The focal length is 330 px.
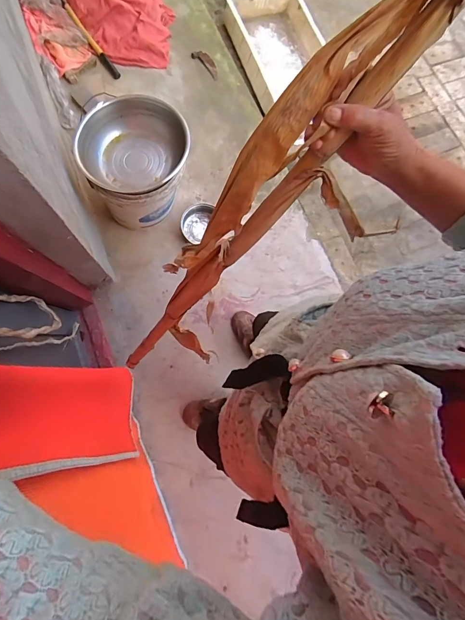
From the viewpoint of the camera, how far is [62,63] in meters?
1.14

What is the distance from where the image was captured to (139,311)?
3.949ft

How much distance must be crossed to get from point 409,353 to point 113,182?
36.08 inches

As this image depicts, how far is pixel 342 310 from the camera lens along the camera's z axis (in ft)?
1.10

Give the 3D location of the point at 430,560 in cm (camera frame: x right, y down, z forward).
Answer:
(8.7, 10.9, 20.2)

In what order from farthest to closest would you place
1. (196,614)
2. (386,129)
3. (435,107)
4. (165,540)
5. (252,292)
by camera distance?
(435,107) → (252,292) → (165,540) → (386,129) → (196,614)

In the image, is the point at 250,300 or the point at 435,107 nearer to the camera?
the point at 250,300

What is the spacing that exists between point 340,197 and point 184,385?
0.96 metres

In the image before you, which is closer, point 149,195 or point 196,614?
point 196,614

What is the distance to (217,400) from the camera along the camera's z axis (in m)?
1.19

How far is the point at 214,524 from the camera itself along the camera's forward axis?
1192 mm

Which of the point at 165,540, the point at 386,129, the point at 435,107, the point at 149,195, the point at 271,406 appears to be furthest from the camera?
the point at 435,107

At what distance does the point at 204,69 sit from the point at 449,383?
61.23 inches

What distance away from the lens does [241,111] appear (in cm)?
130.5

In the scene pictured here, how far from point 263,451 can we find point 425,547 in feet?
0.89

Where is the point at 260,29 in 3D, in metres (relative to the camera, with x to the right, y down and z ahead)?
(0.133, -1.363, 1.390)

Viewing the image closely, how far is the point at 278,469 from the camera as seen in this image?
1.006 feet

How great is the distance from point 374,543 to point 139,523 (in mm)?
1022

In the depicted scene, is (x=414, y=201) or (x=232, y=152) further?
(x=232, y=152)

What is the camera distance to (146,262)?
1205 mm

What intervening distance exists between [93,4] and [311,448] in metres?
1.77

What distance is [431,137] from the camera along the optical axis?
1567mm

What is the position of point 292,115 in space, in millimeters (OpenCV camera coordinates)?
(60, -208, 325)
